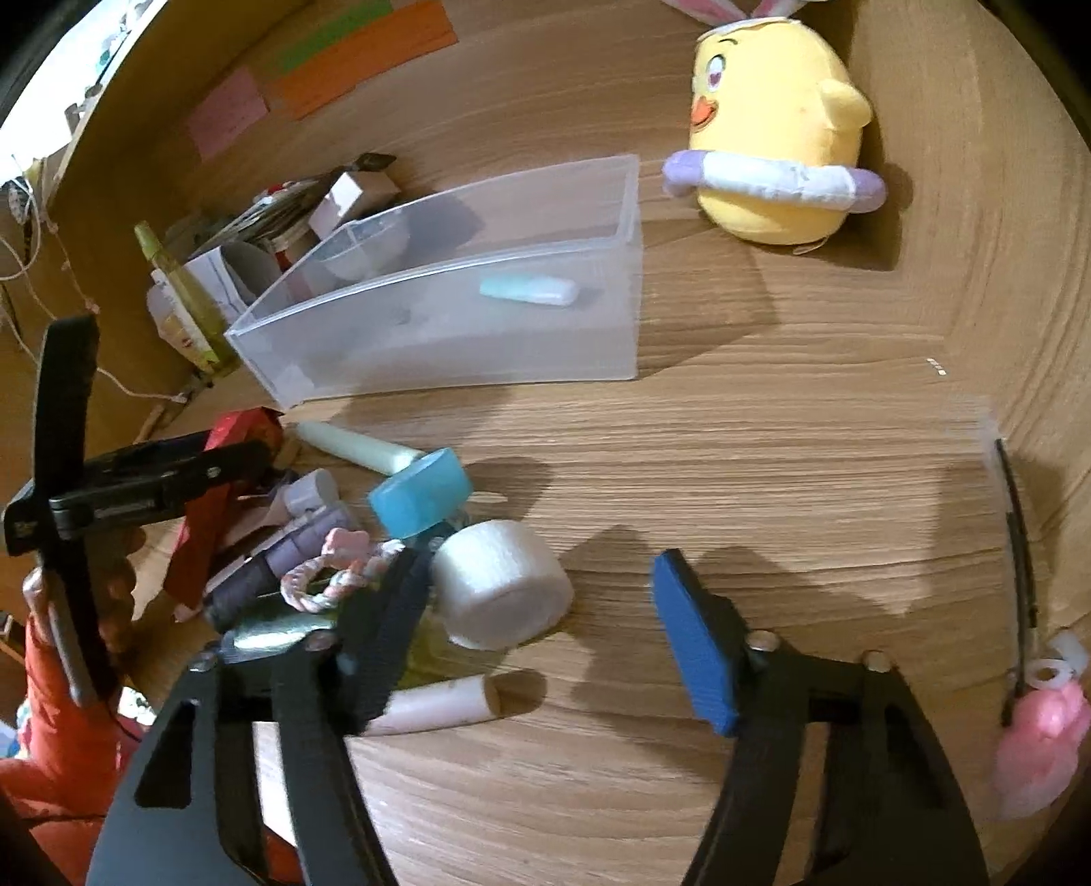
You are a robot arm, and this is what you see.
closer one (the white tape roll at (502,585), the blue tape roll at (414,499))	white tape roll
